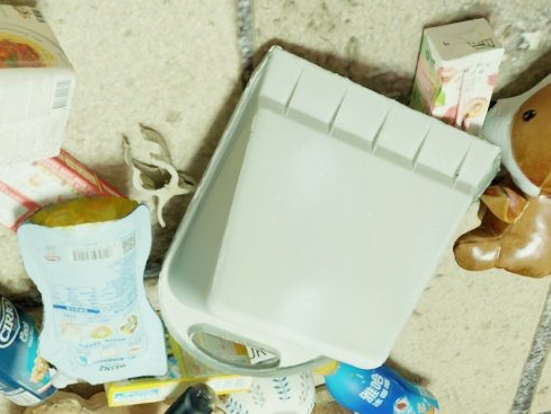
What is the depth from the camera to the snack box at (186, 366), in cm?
98.3
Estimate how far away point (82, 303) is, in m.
0.85
